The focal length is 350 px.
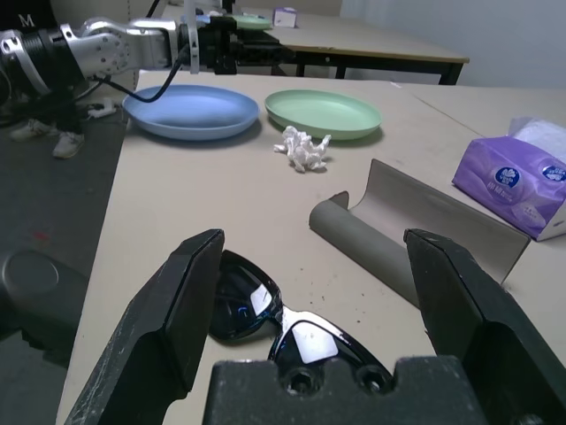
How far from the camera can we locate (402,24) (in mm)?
2136

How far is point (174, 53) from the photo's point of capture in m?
0.398

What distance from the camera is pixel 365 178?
0.420 m

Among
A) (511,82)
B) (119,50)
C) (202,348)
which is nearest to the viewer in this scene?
(202,348)

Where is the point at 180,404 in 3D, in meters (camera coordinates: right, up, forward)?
(-0.051, -0.099, 0.178)

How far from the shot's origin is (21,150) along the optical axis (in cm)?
186.1

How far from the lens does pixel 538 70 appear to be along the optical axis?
1.548 metres

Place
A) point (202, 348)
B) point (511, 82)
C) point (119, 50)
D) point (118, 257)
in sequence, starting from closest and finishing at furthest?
point (202, 348)
point (118, 257)
point (119, 50)
point (511, 82)

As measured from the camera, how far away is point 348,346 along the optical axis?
0.201 metres

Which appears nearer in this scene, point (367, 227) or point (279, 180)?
point (367, 227)

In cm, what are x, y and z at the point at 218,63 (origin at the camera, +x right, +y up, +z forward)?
(-7.2, 17.7, 41.5)

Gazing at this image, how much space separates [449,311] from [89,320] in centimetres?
20.1

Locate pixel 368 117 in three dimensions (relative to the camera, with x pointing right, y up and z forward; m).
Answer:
(0.145, 0.153, 0.566)

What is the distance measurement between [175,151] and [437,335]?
0.369 m

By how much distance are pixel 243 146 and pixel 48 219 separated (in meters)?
1.338

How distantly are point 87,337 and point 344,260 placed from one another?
19.1 centimetres

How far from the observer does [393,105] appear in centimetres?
69.3

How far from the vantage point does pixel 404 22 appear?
2.119m

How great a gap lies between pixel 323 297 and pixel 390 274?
58 mm

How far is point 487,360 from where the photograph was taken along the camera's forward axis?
0.258 feet

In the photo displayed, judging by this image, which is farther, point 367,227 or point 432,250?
point 367,227

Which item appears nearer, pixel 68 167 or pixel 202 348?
pixel 202 348

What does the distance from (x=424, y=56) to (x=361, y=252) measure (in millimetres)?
1288
